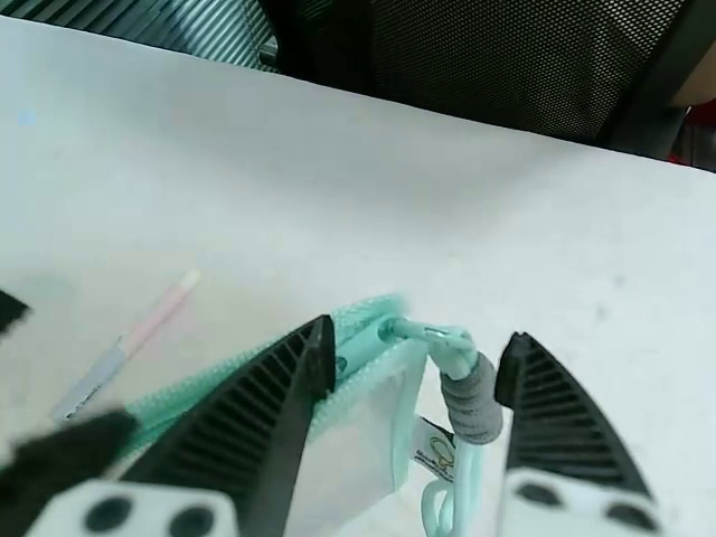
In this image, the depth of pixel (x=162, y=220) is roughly 33.1cm.
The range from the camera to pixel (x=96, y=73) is 37.0cm.
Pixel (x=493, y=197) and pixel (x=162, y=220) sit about 21.7cm from each other.
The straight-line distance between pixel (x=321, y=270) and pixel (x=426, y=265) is 6.6cm.
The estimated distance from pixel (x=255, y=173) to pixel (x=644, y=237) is 25.6cm.
